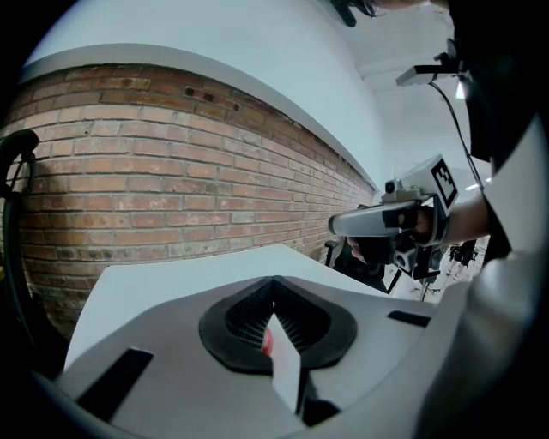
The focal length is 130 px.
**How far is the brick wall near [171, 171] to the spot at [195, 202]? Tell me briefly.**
Looks like 5.2 inches.

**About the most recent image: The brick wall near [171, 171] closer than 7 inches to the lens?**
Nope.

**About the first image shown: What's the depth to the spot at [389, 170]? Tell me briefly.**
Looks like 85.1 inches.

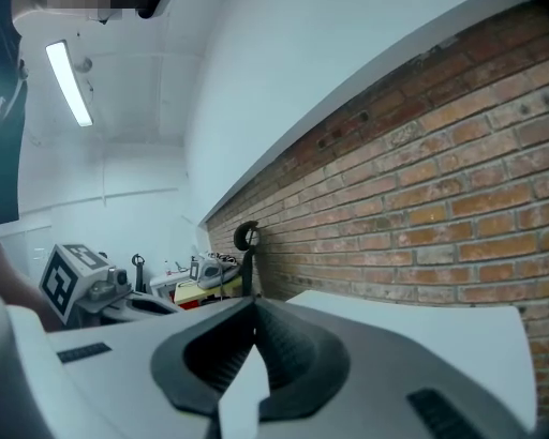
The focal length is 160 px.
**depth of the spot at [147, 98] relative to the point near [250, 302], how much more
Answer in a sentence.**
The spot at [147, 98] is 52.5 inches farther back.

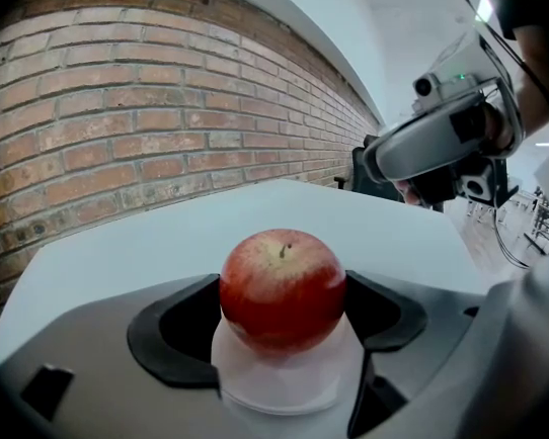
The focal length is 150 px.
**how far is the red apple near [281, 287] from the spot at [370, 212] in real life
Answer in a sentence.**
They're about 12.2 inches apart.

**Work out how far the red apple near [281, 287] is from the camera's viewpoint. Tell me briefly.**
Estimated at 3.0 inches.

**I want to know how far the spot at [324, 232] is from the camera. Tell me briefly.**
About 9.3 inches.

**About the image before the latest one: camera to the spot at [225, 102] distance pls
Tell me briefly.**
Close to 36.6 inches.

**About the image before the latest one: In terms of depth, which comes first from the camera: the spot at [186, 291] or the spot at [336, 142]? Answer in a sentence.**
It's the spot at [336, 142].

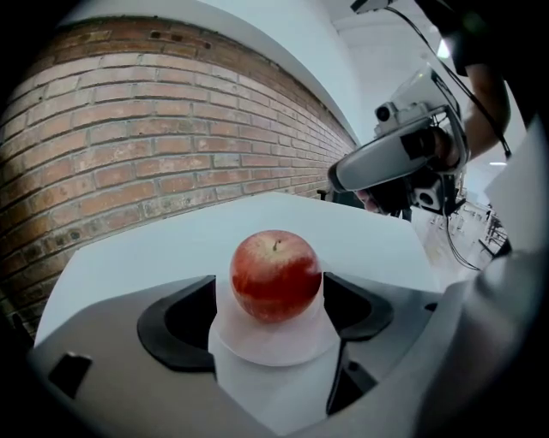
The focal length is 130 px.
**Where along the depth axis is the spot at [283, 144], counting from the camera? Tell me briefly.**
Depth: 25.0 inches.

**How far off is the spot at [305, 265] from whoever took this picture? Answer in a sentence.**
The spot at [305, 265] sits about 4.0 inches away.

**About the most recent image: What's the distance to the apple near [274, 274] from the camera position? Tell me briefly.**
About 3.1 inches from the camera.

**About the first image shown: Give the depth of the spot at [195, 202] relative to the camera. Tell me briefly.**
Around 16.1 inches.

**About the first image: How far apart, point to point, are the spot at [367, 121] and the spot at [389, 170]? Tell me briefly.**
About 70.3 inches apart.

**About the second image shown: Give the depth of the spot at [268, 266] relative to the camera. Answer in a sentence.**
It's about 40.1 inches away.

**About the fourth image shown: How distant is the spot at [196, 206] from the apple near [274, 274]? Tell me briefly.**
Close to 16.1 inches.

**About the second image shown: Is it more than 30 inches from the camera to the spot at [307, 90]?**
Nope.

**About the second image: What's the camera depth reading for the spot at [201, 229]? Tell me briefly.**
Approximately 89.5 inches.

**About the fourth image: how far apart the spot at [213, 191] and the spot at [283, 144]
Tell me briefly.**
About 17.5 inches.

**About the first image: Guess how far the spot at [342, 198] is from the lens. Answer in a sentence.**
I'd say 46.9 inches.

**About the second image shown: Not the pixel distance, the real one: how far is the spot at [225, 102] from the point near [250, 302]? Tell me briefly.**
Close to 48.2 inches.

